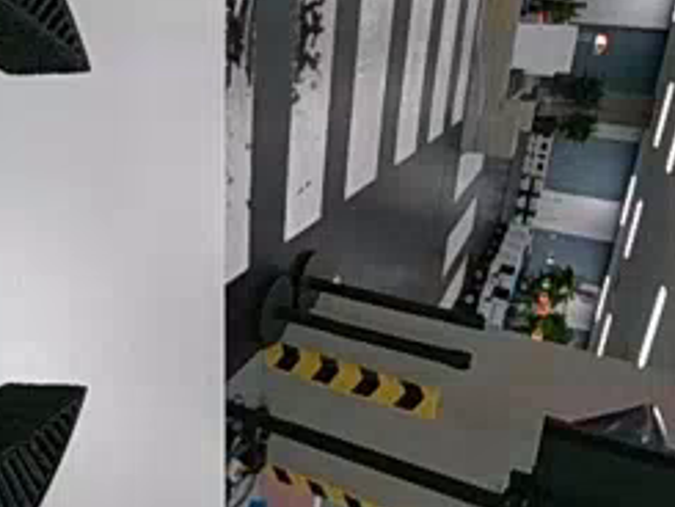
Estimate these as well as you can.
1. Out of the spot at pixel <555, 246> and the spot at pixel <359, 73>, which one is the farther away?
Between the spot at pixel <555, 246> and the spot at pixel <359, 73>, the more distant from the lens is the spot at pixel <555, 246>.
2. Out of the spot at pixel <276, 362> and the spot at pixel <442, 28>, which one is the farther away?
Between the spot at pixel <276, 362> and the spot at pixel <442, 28>, the more distant from the lens is the spot at pixel <442, 28>.
3. Out of the spot at pixel <409, 417> and the spot at pixel <398, 210>, which one is the farther away?
Between the spot at pixel <409, 417> and the spot at pixel <398, 210>, the more distant from the lens is the spot at pixel <398, 210>.
4. From the viewpoint of this shot, is the spot at pixel <458, 417> under 620 centimetres away? Answer yes or no.
Yes
